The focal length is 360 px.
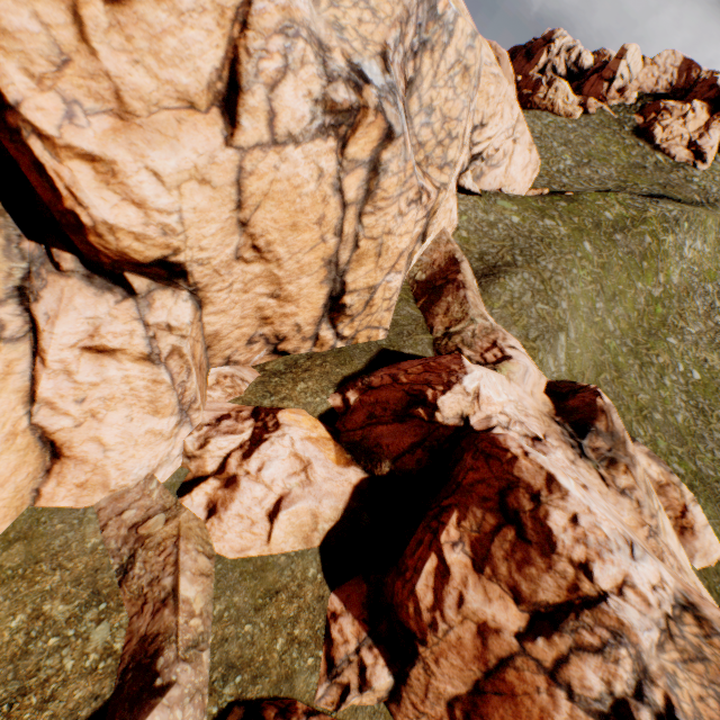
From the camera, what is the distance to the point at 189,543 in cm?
1131

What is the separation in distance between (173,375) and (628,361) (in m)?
32.8

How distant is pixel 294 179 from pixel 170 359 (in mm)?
7018

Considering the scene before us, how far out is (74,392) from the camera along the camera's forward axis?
10984 mm

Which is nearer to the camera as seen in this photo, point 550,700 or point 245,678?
point 550,700

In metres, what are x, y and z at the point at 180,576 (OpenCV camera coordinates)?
(-5.28, 6.38, 10.60)

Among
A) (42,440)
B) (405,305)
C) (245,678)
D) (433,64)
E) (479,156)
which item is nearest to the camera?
(245,678)

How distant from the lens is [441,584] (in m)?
11.1

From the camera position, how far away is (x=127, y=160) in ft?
28.9

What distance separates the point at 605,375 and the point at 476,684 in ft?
79.2

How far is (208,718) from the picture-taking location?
945 cm

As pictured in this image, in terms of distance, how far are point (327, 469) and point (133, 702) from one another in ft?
26.4

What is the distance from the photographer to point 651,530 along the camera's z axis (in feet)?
52.6

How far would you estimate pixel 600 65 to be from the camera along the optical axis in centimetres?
6631

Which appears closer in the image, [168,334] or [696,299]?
[168,334]

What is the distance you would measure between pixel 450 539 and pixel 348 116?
13.7 metres

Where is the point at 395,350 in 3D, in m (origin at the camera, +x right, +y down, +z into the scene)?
(2.07, -0.56, 21.05)

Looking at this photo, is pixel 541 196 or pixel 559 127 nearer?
pixel 541 196

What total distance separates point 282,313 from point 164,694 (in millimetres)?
12372

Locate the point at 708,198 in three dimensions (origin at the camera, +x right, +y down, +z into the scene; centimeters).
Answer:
(4984, -2311, 5153)

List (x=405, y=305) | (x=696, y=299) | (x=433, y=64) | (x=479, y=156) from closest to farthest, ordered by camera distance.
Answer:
(x=433, y=64) → (x=405, y=305) → (x=479, y=156) → (x=696, y=299)

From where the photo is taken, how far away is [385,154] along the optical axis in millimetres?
12219

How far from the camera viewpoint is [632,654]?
31.5 feet
